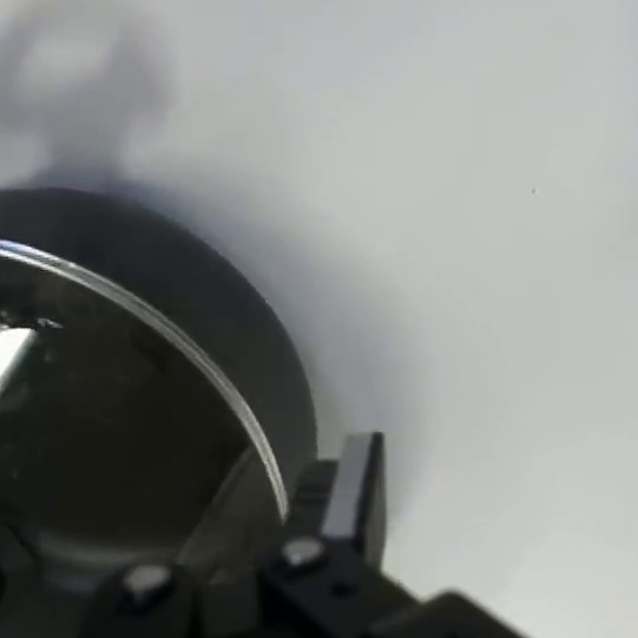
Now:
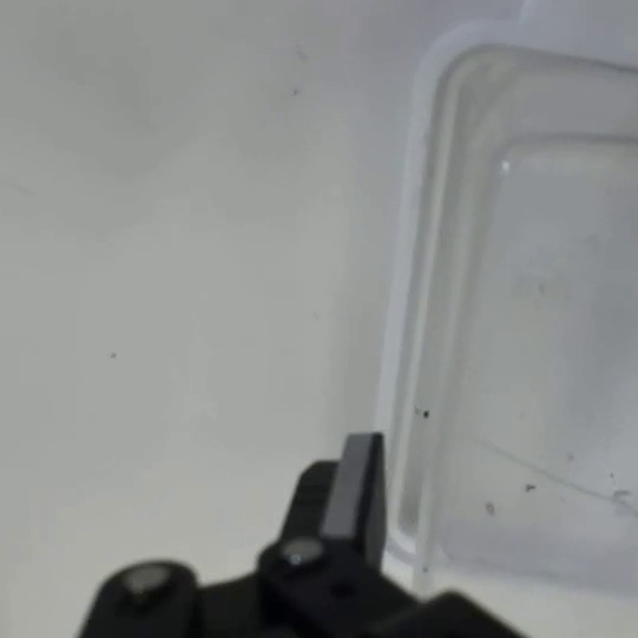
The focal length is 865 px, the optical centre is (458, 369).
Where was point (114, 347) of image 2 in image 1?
[541, 184]
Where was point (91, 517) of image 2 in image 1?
[512, 313]
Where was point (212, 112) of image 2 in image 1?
[619, 16]
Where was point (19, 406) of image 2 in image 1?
[473, 235]
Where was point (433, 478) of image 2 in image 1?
out of view
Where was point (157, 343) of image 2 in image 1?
[569, 178]
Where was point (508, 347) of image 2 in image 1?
out of view
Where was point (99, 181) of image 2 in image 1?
[543, 70]
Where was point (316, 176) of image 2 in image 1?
out of view
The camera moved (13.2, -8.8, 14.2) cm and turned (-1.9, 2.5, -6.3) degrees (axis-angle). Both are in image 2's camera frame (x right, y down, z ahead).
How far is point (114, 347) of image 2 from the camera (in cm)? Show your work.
In image 1: (541, 184)
Lens distortion: small
With the camera's turn undone = (541, 184) rotated by (1.9, -2.5, 6.3) degrees = (525, 163)
Parallax in x = 525 - 114 = 411 px
Pixels from centre = 525 - 458 = 67 px
Depth = (focal length × move right - pixels from centre × move ahead) / parallax = (865 × 13.2 - 67 × 14.2) / 411 = (11418 - 951.4) / 411 = 10466.6 / 411 = 25.5 cm
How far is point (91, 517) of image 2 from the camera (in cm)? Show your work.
In image 1: (512, 313)
Lens distortion: small
With the camera's turn undone = (512, 313) rotated by (1.9, -2.5, 6.3) degrees = (482, 289)
Parallax in x = 482 - 91 = 391 px
Pixels from centre = 482 - 458 = 24 px
Depth = (focal length × move right - pixels from centre × move ahead) / parallax = (865 × 13.2 - 24 × 14.2) / 391 = (11418 - 340.8) / 391 = 11077.2 / 391 = 28.3 cm
